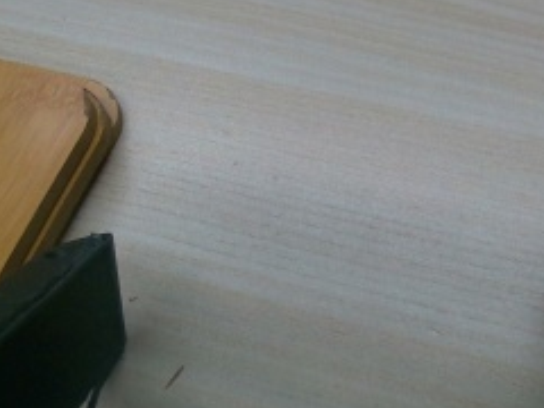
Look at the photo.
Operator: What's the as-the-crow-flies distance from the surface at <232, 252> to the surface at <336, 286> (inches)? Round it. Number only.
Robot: 1
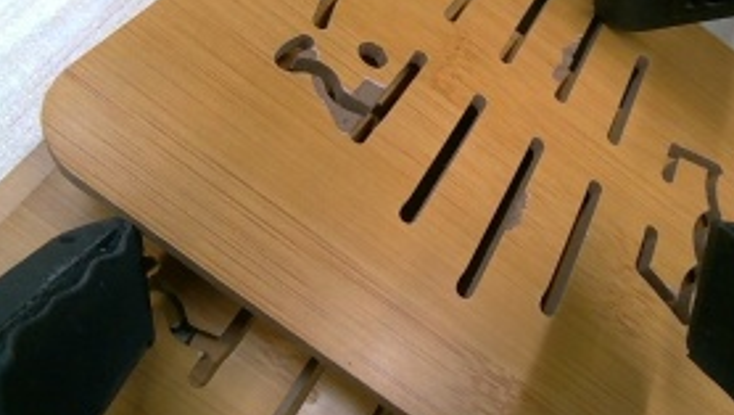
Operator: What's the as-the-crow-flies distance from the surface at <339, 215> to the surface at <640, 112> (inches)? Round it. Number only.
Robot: 3
